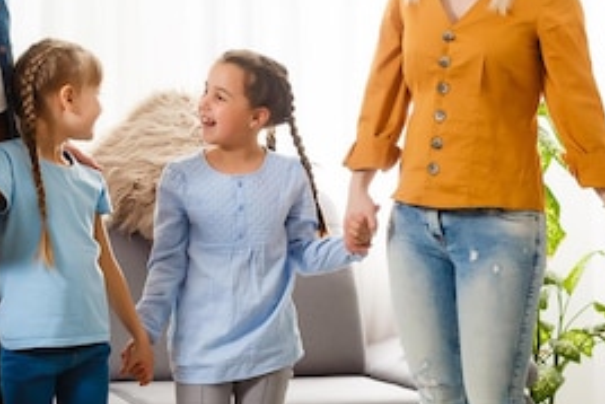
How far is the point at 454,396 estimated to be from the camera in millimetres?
3237

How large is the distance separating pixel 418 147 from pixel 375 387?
1.06m

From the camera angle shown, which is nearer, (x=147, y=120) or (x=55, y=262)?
(x=55, y=262)

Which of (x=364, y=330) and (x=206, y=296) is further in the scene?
(x=364, y=330)

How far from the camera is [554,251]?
15.1ft

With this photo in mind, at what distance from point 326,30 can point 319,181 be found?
16.8 inches

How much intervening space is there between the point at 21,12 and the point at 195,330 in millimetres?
1789

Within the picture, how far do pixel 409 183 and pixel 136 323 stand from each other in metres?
0.56

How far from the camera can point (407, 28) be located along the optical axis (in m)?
3.27

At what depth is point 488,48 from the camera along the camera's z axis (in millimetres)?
3141

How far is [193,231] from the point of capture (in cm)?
339

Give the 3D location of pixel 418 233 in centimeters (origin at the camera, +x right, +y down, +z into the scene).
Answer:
(21, 6, 320)

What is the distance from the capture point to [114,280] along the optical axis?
10.9 ft

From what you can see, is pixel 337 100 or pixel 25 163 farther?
pixel 337 100

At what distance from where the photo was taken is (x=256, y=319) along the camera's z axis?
3.33 meters

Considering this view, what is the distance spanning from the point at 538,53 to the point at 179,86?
186 cm

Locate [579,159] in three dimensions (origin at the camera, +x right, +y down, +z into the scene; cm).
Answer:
(49, -8, 315)

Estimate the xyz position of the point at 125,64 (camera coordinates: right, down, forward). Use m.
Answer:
(-0.49, -0.38, 4.89)

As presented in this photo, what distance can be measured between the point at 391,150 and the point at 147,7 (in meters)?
1.73

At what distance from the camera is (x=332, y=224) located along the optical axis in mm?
4619

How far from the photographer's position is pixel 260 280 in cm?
335
